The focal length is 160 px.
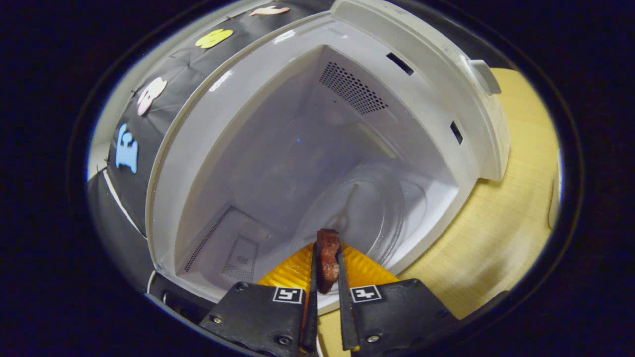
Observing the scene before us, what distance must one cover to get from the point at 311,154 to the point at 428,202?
0.239 meters

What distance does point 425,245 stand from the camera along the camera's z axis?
140mm

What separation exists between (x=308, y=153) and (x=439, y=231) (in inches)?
10.92

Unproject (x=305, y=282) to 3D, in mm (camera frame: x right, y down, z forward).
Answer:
(-9, 66, 74)

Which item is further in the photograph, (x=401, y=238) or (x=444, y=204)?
(x=401, y=238)

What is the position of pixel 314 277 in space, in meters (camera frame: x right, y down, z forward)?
(-0.003, 0.066, 0.082)

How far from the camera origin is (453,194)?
126 mm

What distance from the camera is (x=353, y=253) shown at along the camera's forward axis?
0.377ft

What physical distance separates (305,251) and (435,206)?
148mm

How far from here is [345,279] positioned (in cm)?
7.6

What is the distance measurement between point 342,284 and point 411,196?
6.25 inches

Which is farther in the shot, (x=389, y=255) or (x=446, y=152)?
(x=389, y=255)

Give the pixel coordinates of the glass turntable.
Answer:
(362,213)

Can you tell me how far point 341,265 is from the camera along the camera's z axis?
3.72 inches

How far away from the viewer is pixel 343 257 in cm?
10.7

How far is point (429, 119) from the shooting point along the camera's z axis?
0.090 m

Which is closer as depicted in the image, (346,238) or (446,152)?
(446,152)

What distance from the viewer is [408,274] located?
150 millimetres
